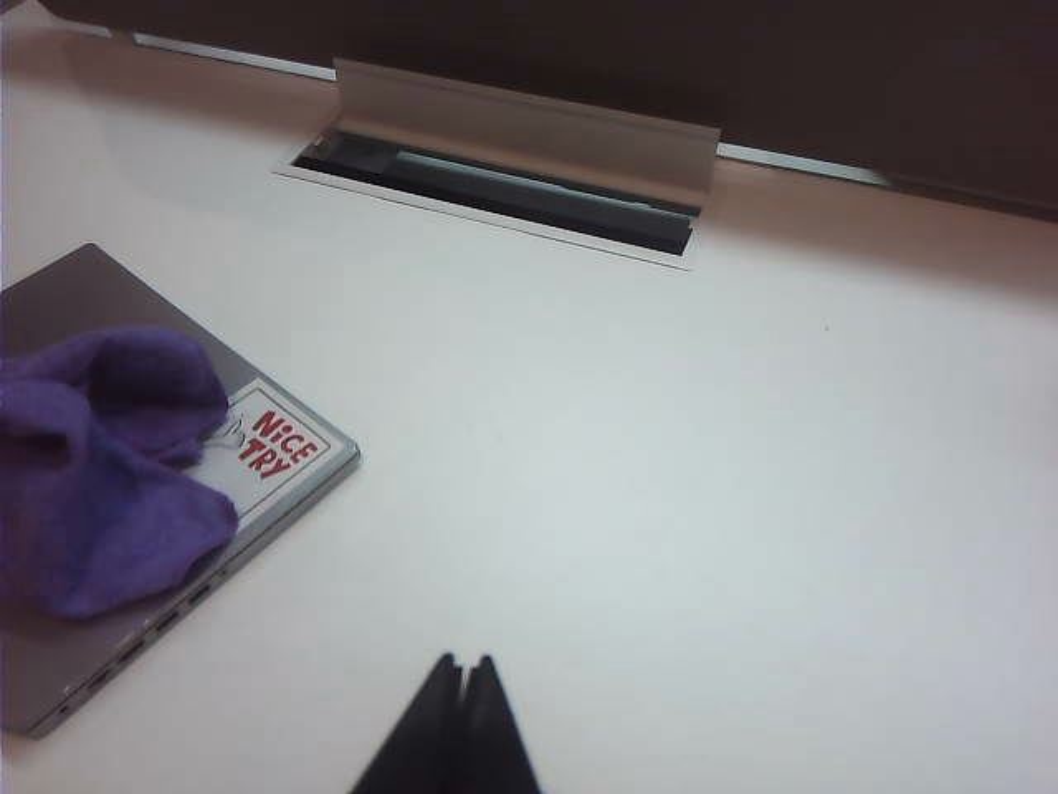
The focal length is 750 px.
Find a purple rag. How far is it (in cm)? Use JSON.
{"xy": [104, 528], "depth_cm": 41.6}
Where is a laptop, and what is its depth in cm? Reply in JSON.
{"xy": [57, 660], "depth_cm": 39.1}
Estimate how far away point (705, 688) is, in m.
0.393
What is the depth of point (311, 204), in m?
0.660
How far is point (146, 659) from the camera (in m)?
0.412
